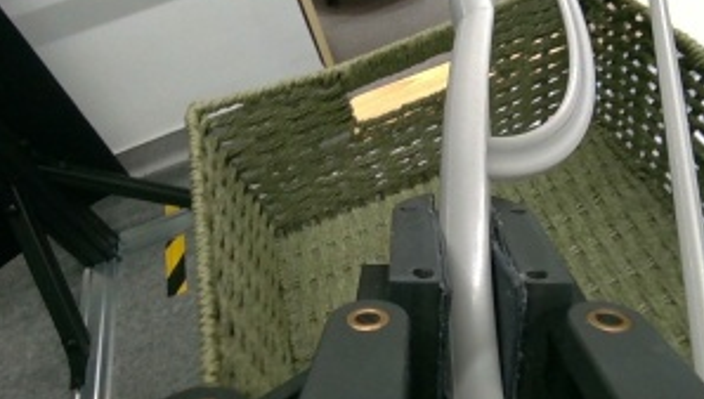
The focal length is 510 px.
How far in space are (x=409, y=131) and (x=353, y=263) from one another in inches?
3.86

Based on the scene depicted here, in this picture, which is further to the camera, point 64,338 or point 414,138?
point 64,338

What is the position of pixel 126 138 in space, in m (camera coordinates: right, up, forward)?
(-0.594, 0.163, 1.435)

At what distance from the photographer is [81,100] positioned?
1340 millimetres

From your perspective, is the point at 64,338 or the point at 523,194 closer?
the point at 523,194

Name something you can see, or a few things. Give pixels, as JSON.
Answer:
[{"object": "grey hanger", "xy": [466, 164]}]

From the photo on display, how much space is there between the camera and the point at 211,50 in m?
1.367

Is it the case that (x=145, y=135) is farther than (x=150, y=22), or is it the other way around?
(x=145, y=135)

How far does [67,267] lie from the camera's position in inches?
53.55

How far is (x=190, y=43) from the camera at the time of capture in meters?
1.339

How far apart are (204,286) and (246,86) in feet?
4.297

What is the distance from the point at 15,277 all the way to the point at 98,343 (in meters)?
0.387

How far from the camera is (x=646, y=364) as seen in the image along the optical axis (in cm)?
5.9

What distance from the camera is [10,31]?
3.434ft

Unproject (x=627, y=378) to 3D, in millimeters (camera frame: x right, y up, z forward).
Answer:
(33, -21, 57)

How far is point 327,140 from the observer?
0.343 m

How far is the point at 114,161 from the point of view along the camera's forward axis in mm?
1292

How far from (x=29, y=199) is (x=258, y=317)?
1077 mm
